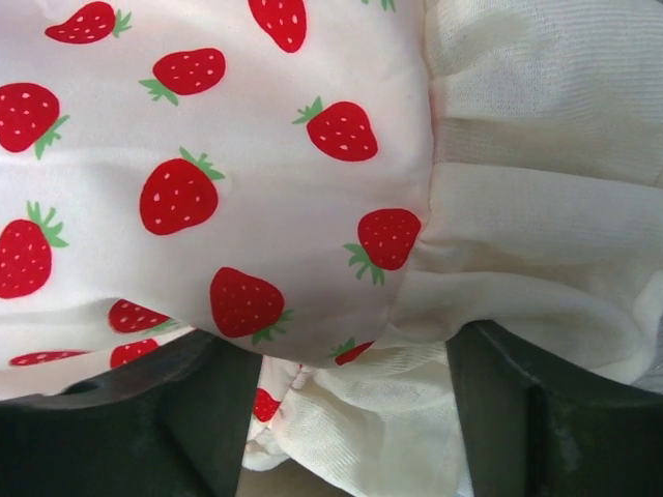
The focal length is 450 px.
| further back: pixel (x=227, y=435) or pixel (x=444, y=444) | pixel (x=444, y=444) |
| distance from camera to pixel (x=607, y=55) | 11.1cm |
| extra depth of pixel (x=396, y=384) over pixel (x=202, y=192) | 2.5cm |
| Euclidean distance pixel (x=202, y=192) to pixel (x=396, y=384) | 8.2cm |
